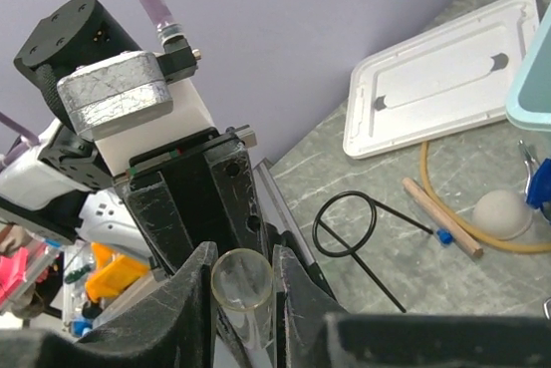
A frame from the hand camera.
Query: Is the white ball's width bigger than 0.1 m? Return a boolean.
Result: False
